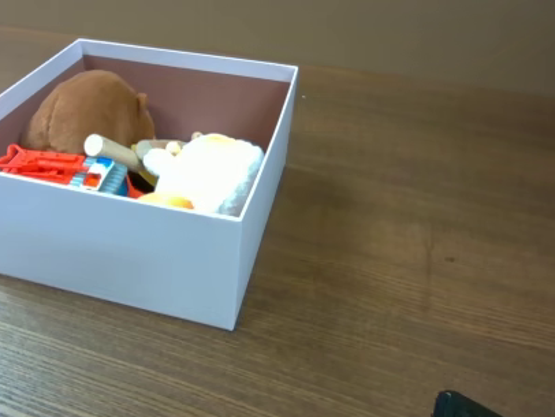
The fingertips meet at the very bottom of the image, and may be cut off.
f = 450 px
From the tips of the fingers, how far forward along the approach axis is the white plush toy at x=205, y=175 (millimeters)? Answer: 206 millimeters
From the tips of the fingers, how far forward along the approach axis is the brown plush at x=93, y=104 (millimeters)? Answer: 263 millimeters
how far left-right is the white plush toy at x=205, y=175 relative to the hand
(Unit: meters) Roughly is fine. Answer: Left: 0.01 meters
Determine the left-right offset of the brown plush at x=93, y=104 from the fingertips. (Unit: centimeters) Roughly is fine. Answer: Left: 10 centimeters
